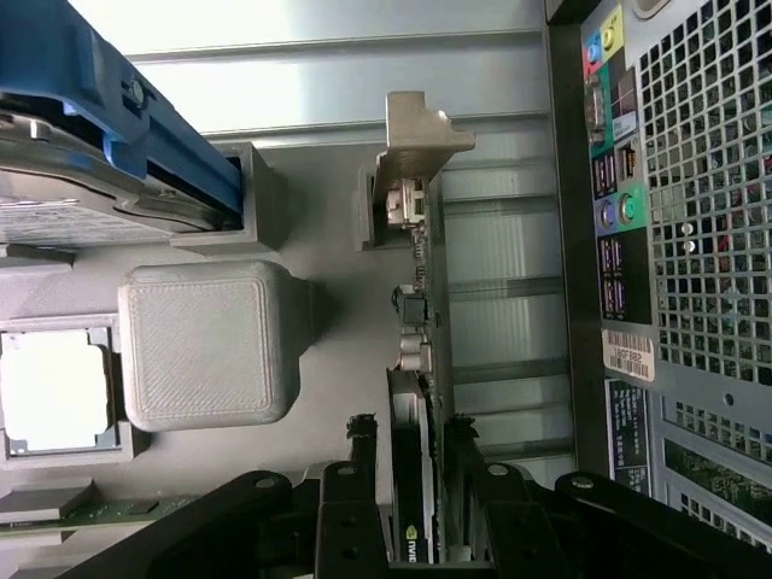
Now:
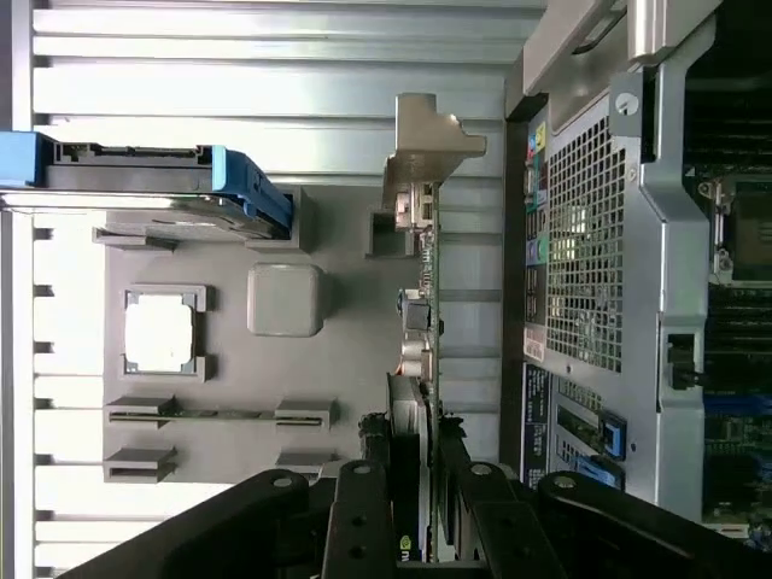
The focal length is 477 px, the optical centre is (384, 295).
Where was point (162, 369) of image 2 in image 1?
[66, 445]
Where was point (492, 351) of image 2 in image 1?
[556, 366]
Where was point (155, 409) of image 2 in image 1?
[55, 513]
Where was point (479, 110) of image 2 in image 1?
[504, 18]
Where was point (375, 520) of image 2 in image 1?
on the gripper
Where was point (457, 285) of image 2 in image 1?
[491, 274]
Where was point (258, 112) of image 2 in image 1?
[181, 49]
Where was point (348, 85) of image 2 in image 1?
out of view
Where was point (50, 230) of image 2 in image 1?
out of view
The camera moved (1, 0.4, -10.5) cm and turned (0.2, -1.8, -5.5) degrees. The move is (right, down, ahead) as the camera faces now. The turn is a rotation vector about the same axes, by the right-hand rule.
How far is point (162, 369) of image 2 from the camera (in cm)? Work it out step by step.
Match in image 1: (66, 445)
Lens distortion: small
With the camera's turn undone = (66, 445) rotated by (-0.2, 1.8, 5.5) degrees = (74, 414)
Disparity in x = 74 − 162 = -88 px
Pixels from centre = 74 − 384 = -310 px
Depth = (focal length × move right − pixels from centre × move ahead) / disparity = (477 × 1 − (-310) × (-10.5)) / (-88) = (477 − 3255) / (-88) = -2778 / (-88) = 31.6 cm
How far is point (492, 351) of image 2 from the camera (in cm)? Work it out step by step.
Match in image 1: (556, 366)
Lens distortion: small
With the camera's turn undone = (556, 366) rotated by (-0.2, 1.8, 5.5) degrees = (565, 386)
Disparity in x = 565 − 492 = 73 px
Pixels from centre = 565 − 384 = 181 px
Depth = (focal length × move right − pixels from centre × move ahead) / disparity = (477 × 1 − 181 × (-10.5)) / 73 = (477 − (-1900.5)) / 73 = 2377.5 / 73 = 32.6 cm
